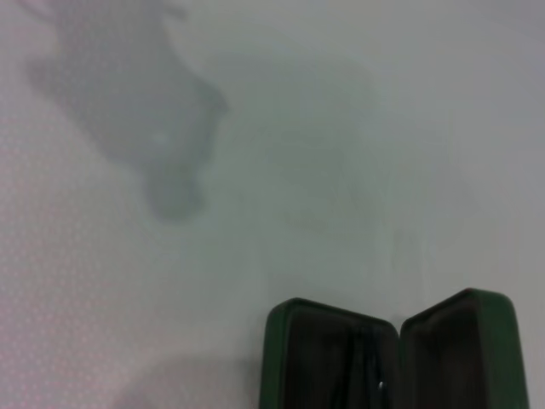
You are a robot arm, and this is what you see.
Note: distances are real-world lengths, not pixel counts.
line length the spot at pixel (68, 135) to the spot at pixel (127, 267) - 5.7 cm
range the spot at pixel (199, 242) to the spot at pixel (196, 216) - 1.1 cm
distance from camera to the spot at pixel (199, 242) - 21.5 cm
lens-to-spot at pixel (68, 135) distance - 20.2 cm
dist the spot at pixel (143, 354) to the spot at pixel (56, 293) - 3.8 cm
